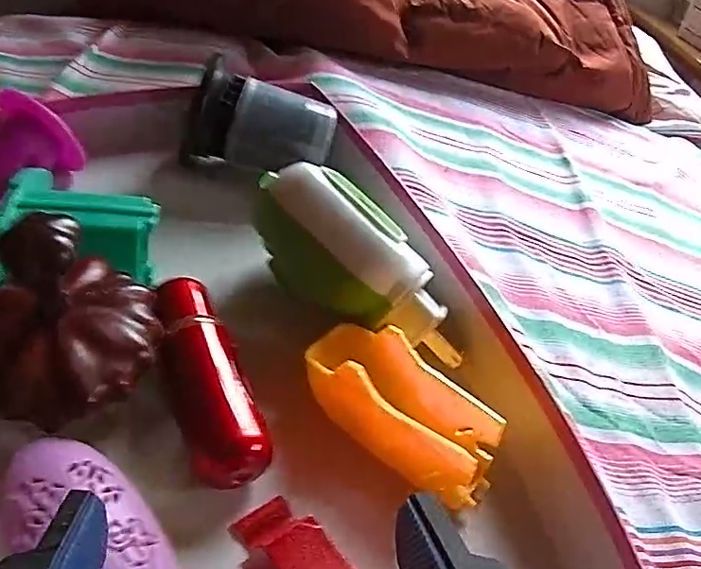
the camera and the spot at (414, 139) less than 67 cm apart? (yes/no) yes
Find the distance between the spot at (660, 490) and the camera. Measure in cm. Looks like 21.0 cm.
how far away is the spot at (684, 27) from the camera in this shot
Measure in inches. Roughly 40.6 in from the viewpoint.
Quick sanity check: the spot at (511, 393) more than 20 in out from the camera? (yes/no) no
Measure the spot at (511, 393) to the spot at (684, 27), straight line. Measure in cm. Best guess: 124.0 cm.
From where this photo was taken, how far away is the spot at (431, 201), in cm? It's about 29.3 cm away.
